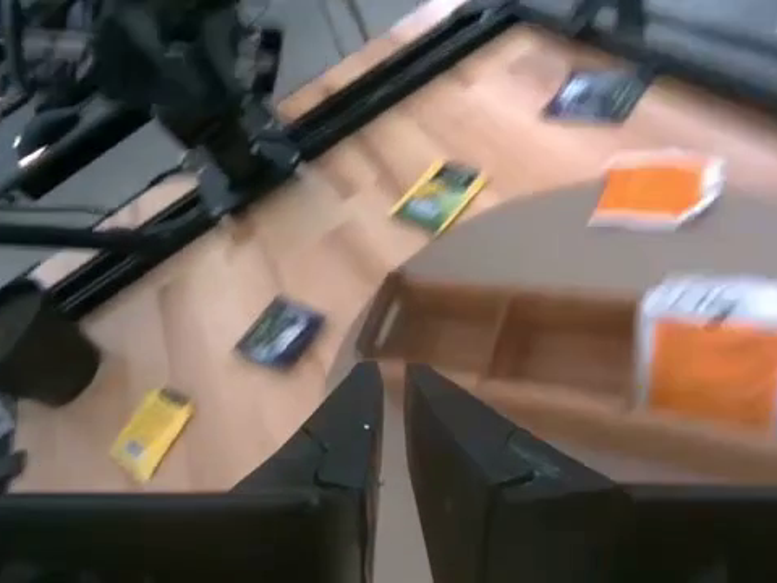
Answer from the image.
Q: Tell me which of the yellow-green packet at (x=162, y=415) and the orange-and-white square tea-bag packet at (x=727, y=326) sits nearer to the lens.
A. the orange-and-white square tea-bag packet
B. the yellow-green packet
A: A
